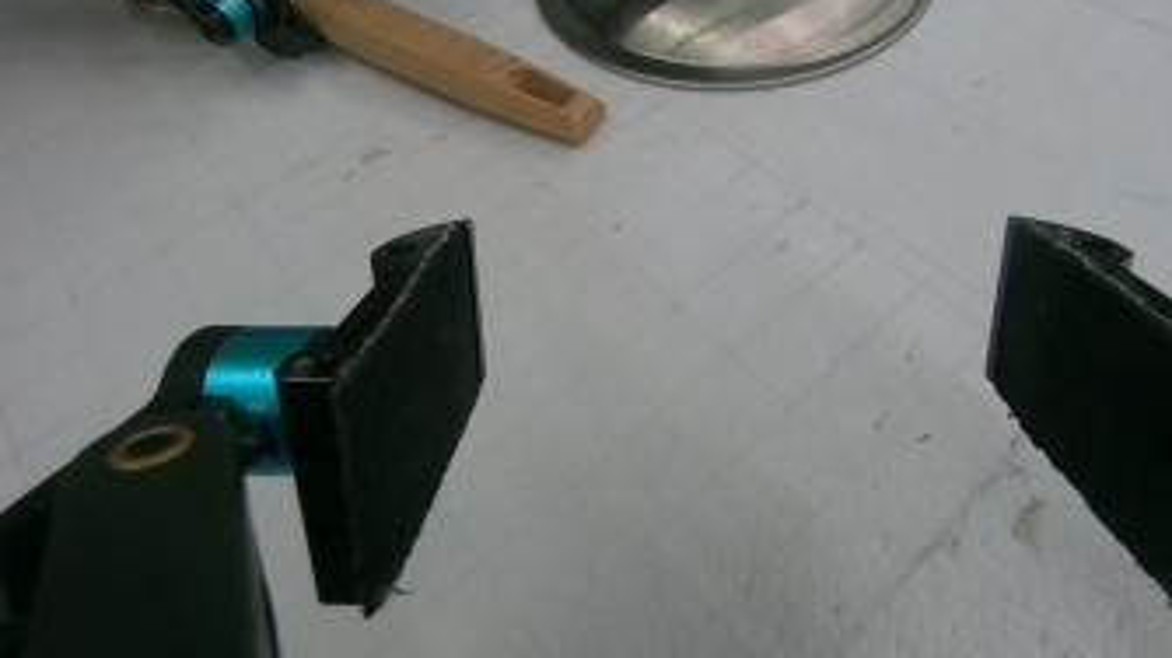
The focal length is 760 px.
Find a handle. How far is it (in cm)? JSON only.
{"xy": [383, 33], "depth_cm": 23.9}
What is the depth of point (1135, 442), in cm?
7.9
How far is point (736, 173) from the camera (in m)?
0.214
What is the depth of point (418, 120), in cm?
24.0
